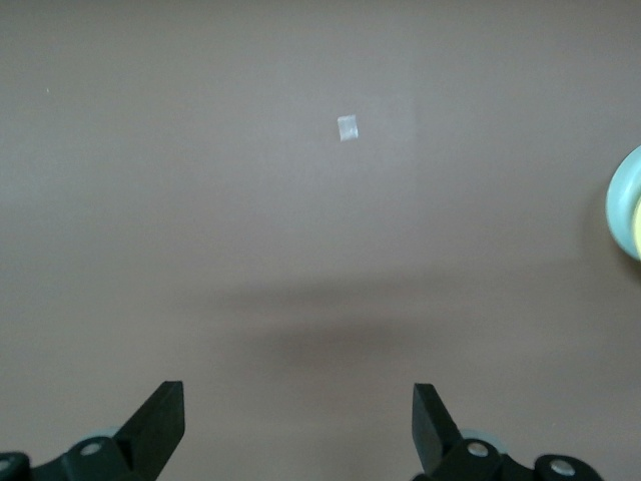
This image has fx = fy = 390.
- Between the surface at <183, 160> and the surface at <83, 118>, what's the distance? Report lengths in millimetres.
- around 154 millimetres
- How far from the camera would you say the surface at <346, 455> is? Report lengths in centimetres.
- around 58.0 centimetres
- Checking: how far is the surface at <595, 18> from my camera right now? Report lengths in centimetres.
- around 50.1 centimetres
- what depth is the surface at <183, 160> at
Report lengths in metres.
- around 0.543 metres
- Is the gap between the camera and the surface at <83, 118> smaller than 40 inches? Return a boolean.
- true
